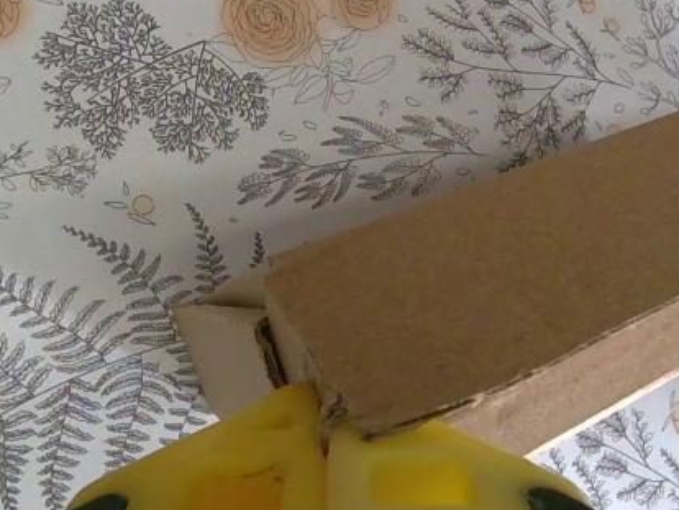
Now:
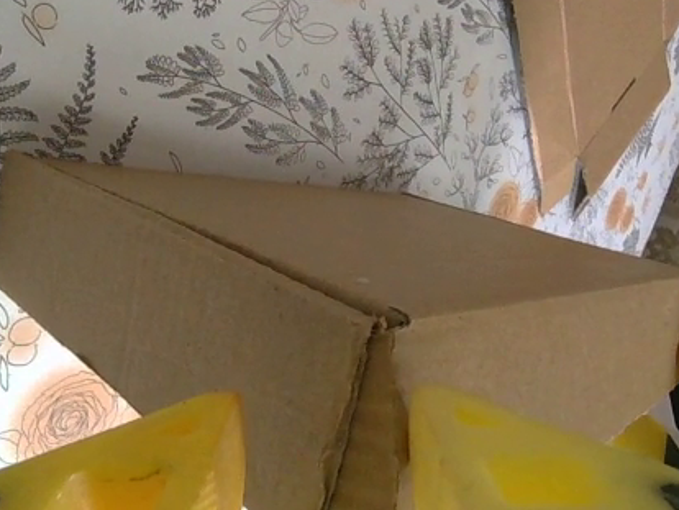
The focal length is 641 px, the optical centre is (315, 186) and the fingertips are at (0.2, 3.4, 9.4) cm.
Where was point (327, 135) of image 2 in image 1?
[449, 142]
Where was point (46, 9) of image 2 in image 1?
[141, 199]
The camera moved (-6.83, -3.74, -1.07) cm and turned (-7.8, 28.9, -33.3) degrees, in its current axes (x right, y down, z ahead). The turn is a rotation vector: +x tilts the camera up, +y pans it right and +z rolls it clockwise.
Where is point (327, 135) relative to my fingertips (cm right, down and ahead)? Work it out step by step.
Same point in image 1: (449, 142)
Lens distortion: small
Corrected for the turn = (449, 142) rotated by (7.8, -28.9, 33.3) degrees = (165, 44)
Disparity in x = 165 - 327 = -162 px
Pixels from centre = 165 - 315 = -150 px
Depth = (focal length * move right - pixels from centre * move ahead) / disparity = (641 * (-6.83) - (-150) * (-1.07)) / (-162) = (-4378.03 - 160.5) / (-162) = -4538.53 / (-162) = 28.0 cm
Right of the camera = (x - centre x) * depth / focal length = (327 - 315) * 28.0 / 641 = 0.5 cm
Down from the camera = (y - centre y) * depth / focal length = (135 - 186) * 28.0 / 641 = -2.2 cm
Offset = (right, down, depth) - fingertips = (0.5, -2.2, 28.0) - (0.2, 3.4, 9.4) = (0.3, -5.6, 18.6) cm
Is that point where the fingertips would close? no
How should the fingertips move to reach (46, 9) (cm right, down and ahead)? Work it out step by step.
Same point in image 1: (141, 199)
Lens distortion: small
Corrected for the turn = (141, 199) rotated by (7.8, -28.9, 33.3) degrees = (-228, -143)
Disparity in x = -228 - 46 = -274 px
Pixels from centre = -228 - 315 = -543 px
Depth = (focal length * move right - pixels from centre * move ahead) / disparity = (641 * (-6.83) - (-543) * (-1.07)) / (-274) = (-4378.03 - 581.01) / (-274) = -4959.04 / (-274) = 18.1 cm
Right of the camera = (x - centre x) * depth / focal length = (46 - 315) * 18.1 / 641 = -7.6 cm
Down from the camera = (y - centre y) * depth / focal length = (9 - 186) * 18.1 / 641 = -5.0 cm
Offset = (right, down, depth) - fingertips = (-7.6, -5.0, 18.1) - (0.2, 3.4, 9.4) = (-7.8, -8.4, 8.7) cm
Is that point where the fingertips would close? no
